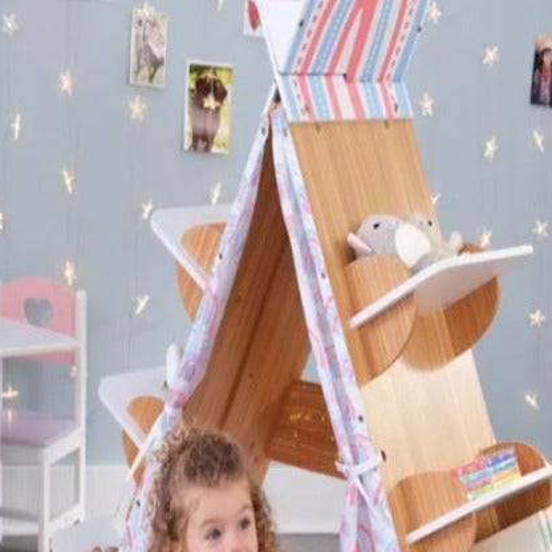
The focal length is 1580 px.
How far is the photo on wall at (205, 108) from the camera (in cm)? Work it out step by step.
Edges: (209, 63), (205, 154)
Actual size ≈ 23.3 cm
Size in the image = √((209 − 205)² + (154 − 63)²) = 91 px
Distance from the camera = focal length × actual size / size in the image = 1580 × 23.3 / 91 = 404.5 cm
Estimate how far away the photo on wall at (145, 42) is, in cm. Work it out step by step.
Edges: (149, 6), (145, 88)
Actual size ≈ 20.6 cm
Size in the image = √((149 − 145)² + (88 − 6)²) = 82 px
Distance from the camera = focal length × actual size / size in the image = 1580 × 20.6 / 82 = 396.9 cm
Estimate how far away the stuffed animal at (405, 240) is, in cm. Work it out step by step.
Edges: (358, 227), (459, 254)
Actual size ≈ 16.0 cm
Size in the image = √((459 − 358)² + (254 − 227)²) = 105 px
Distance from the camera = focal length × actual size / size in the image = 1580 × 16.0 / 105 = 240.8 cm
